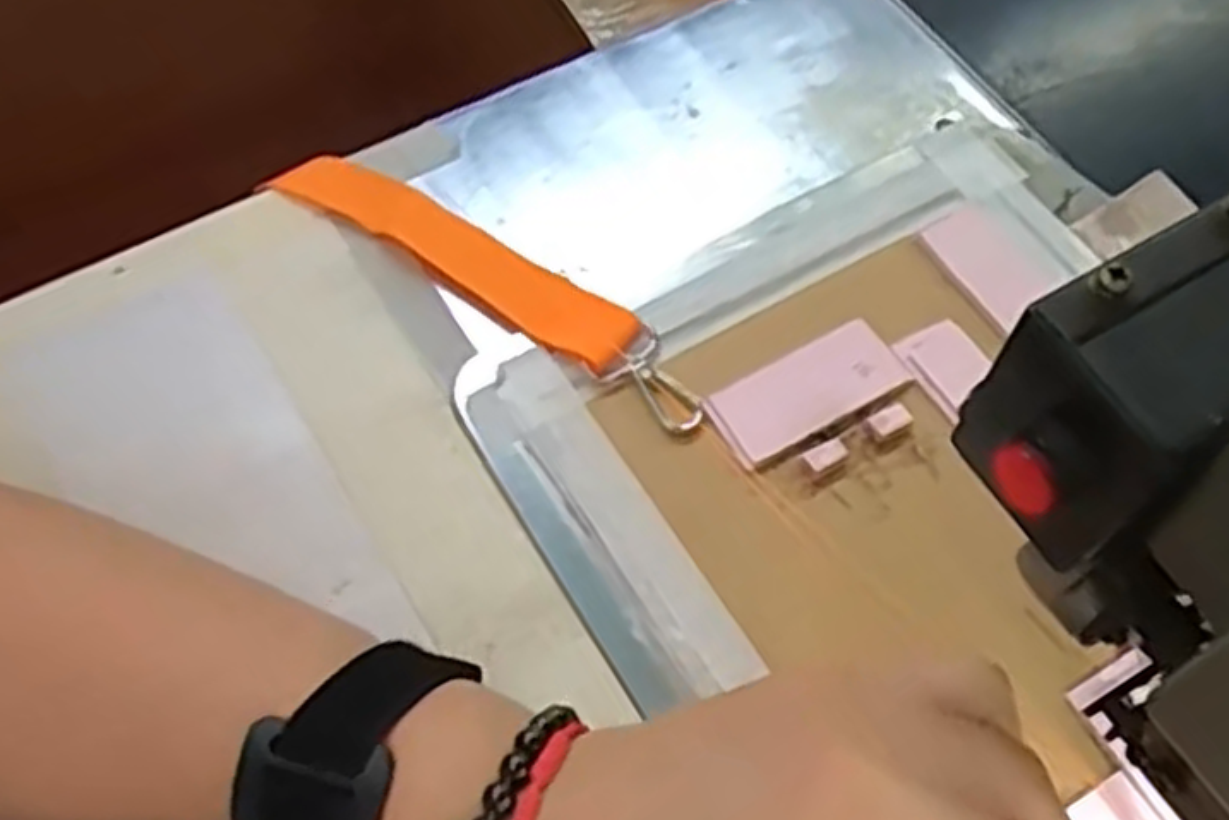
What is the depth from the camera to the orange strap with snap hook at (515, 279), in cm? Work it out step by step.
Edge pixels: (306, 164), (704, 412)
Physical size across the line of sight: about 17.4 cm
Size in the image = sqrt((704 - 306)^2 + (412 - 164)^2) = 469 px
Focal length: about 1140 px
Depth = focal length * physical size / size in the image = 1140 * 17.4 / 469 = 42.3 cm
